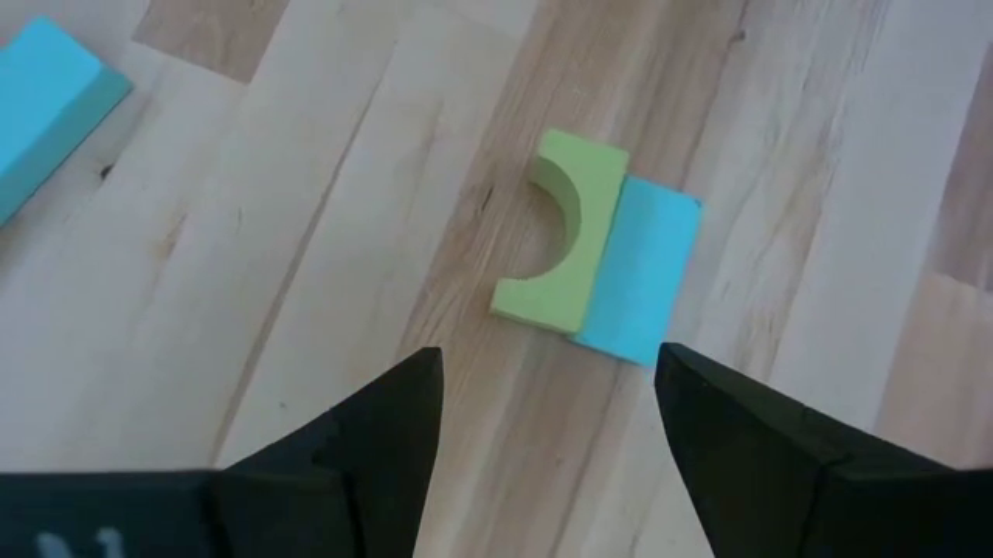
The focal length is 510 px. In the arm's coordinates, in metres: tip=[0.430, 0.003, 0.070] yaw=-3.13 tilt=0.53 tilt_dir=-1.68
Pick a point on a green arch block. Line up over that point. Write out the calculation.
Green arch block: pixel (581, 168)
Spot straight below the gripper: (516, 368)
Error right in the picture ≈ 0.017 m
Error up in the picture ≈ 0.062 m
Picture right, in the arm's axes = (cos(yaw), sin(yaw)) = (cos(-3.13), sin(-3.13)) = (-1.000, -0.012)
Picture up, in the arm's axes = (-sin(yaw), cos(yaw)) = (0.012, -1.000)
Move = error right · picture right + error up · picture up = 0.017 · (-1.000, -0.012) + 0.062 · (0.012, -1.000) = (-0.016, -0.062) m
New position = tip + move = (0.430, 0.003) + (-0.016, -0.062) = (0.414, -0.059) m
Length of the move = √((-0.016)² + (-0.062)²) = 0.064 m
Lined up before the move (within 0.02 m)? 0.064 ≥ 0.02, so no
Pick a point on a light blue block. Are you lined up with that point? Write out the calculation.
Light blue block: pixel (657, 216)
Spot straight below the gripper: (516, 368)
Error right in the picture ≈ 0.047 m
Error up in the picture ≈ 0.051 m
Picture right, in the arm's axes = (cos(yaw), sin(yaw)) = (cos(-3.13), sin(-3.13)) = (-1.000, -0.012)
Picture up, in the arm's axes = (-sin(yaw), cos(yaw)) = (0.012, -1.000)
Move = error right · picture right + error up · picture up = 0.047 · (-1.000, -0.012) + 0.051 · (0.012, -1.000) = (-0.046, -0.052) m
New position = tip + move = (0.430, 0.003) + (-0.046, -0.052) = (0.384, -0.049) m
Length of the move = √((-0.046)² + (-0.052)²) = 0.069 m
Lined up (within 0.02 m)? 0.069 ≥ 0.02, so no
